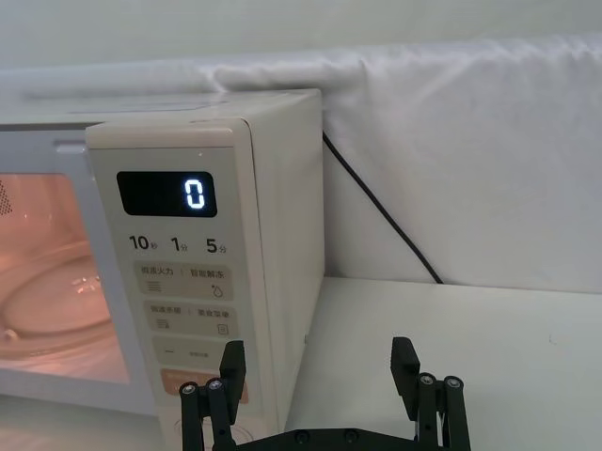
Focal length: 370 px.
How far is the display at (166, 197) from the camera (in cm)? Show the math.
Physical span: about 2.4 cm
Edge pixels: (166, 171), (166, 216)
Span in pixels = 216 - 171 = 45 px
Distance = focal length * physical span / span in pixels = 370 * 2.4 / 45 = 19.7 cm
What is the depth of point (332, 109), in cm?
43.0
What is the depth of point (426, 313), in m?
0.440
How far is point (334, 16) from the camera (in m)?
0.503
